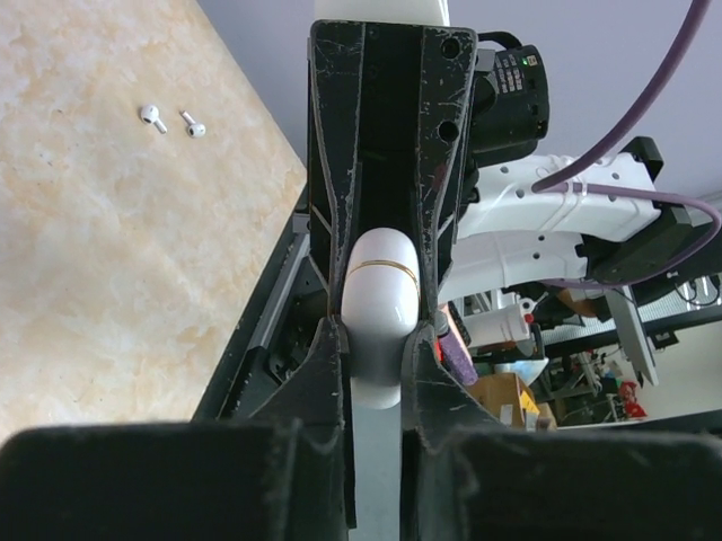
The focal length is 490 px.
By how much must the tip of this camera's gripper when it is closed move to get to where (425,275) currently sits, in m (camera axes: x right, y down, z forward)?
(0.016, -0.018, 0.015)

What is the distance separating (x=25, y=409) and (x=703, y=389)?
5285 millimetres

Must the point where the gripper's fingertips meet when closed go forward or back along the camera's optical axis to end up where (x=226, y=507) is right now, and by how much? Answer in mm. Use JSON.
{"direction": "back", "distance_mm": 111}

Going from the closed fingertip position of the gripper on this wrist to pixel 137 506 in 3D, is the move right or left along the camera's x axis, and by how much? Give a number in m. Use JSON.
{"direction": "left", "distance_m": 0.020}

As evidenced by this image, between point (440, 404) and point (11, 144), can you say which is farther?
point (11, 144)

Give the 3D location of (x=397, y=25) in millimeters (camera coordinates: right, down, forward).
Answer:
(15, -99, 195)

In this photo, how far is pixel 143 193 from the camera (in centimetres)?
45.9

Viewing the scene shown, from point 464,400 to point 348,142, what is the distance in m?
0.12

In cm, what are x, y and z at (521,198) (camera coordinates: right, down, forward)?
(12.1, -5.4, 36.4)

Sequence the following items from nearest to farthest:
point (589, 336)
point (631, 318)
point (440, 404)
point (440, 404) < point (631, 318) < point (589, 336)

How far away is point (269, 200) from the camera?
0.65 metres

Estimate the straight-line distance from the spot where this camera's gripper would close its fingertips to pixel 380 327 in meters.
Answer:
0.02

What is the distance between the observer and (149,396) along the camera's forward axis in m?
0.40

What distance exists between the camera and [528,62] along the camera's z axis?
27.5cm

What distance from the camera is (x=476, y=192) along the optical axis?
354 mm

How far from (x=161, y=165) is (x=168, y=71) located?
127 mm

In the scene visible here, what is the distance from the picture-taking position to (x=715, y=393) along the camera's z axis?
4235mm

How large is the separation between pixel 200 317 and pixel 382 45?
1.147ft

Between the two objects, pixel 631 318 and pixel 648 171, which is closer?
pixel 648 171

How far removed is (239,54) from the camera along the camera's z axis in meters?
0.70

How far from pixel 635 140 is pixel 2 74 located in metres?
0.51

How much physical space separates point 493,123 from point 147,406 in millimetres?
337

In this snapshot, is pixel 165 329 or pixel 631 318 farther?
pixel 631 318

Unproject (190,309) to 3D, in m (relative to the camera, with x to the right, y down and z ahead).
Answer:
(-0.162, 0.037, 0.468)

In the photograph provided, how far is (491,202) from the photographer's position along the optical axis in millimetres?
357

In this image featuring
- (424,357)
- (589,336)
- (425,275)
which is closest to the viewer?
(424,357)

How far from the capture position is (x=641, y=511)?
0.03 m
